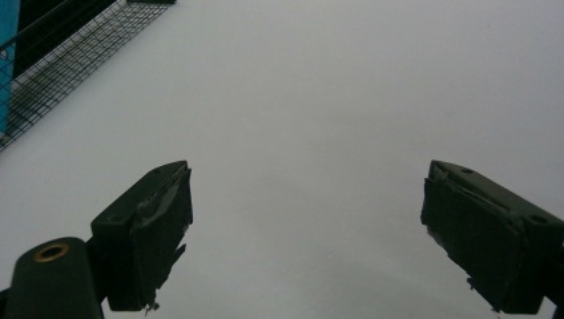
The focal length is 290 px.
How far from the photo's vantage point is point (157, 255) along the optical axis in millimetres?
73

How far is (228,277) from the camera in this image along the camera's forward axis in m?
0.176

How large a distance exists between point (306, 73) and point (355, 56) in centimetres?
4.7

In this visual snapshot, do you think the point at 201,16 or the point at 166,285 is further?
the point at 201,16

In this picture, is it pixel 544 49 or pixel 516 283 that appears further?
pixel 544 49

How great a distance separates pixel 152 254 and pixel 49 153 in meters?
0.320

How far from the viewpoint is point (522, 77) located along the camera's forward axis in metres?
0.201

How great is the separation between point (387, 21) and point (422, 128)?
13.6 cm

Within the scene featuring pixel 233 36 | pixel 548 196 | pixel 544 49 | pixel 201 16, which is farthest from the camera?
pixel 201 16

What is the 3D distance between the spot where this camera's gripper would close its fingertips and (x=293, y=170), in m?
0.095

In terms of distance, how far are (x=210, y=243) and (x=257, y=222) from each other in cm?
3.4

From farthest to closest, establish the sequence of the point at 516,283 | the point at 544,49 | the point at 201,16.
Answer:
1. the point at 201,16
2. the point at 544,49
3. the point at 516,283

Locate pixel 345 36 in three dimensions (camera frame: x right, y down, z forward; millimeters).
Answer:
(62, -120, 281)

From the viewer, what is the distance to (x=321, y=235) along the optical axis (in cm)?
17.5

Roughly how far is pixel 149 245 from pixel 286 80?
0.727ft

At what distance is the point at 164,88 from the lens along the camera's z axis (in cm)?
31.7

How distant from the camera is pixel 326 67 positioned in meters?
0.263

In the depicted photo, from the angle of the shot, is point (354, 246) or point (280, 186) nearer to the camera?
point (354, 246)

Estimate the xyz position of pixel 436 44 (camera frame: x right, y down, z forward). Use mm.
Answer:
(131, -97, 242)

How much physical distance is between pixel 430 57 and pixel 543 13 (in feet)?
0.309

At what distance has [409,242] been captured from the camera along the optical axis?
0.159m

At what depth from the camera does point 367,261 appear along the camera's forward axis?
0.159 meters

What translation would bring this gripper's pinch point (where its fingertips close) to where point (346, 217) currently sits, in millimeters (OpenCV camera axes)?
(31, 29, 65)

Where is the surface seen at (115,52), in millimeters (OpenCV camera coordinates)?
(-231, -148, 398)

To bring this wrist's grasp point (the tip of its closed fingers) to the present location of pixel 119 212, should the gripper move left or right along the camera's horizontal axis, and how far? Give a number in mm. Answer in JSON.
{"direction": "left", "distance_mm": 46}

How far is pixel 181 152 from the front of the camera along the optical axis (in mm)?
251

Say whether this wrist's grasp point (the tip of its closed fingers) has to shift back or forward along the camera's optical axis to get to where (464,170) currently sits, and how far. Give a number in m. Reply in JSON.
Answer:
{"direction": "back", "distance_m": 0.025}
